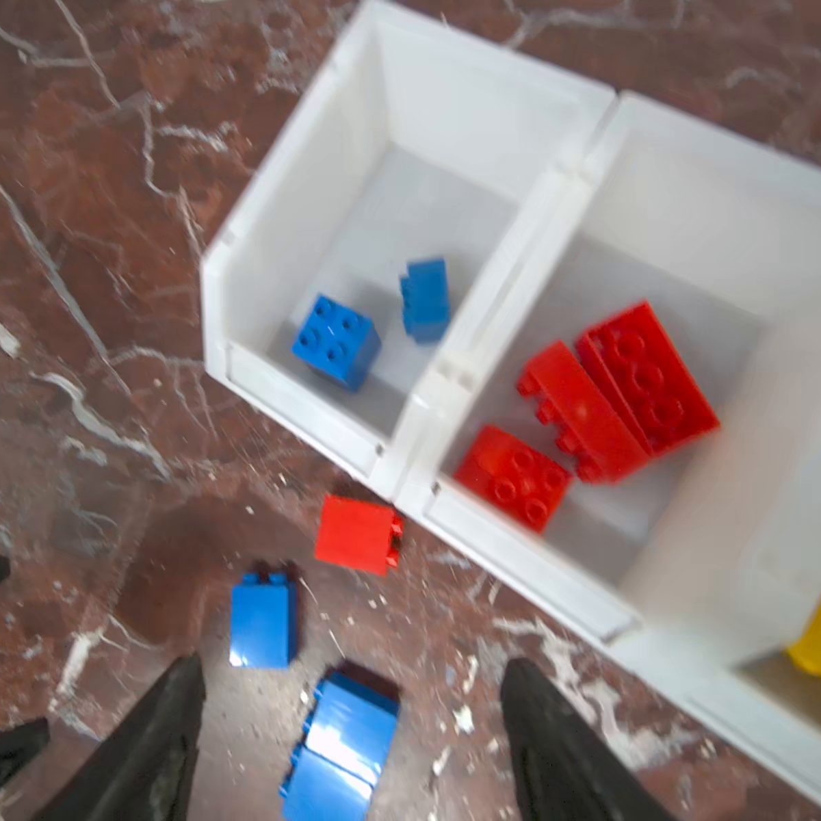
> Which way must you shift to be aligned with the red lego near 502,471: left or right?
Pretty sure it's right.
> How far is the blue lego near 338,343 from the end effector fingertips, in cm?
That's about 15.9 centimeters.
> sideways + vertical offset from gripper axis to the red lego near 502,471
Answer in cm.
It's 7.7 centimeters to the right and 3.8 centimeters down in the gripper's frame.
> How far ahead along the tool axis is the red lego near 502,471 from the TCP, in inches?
I'd say 4.9 inches.
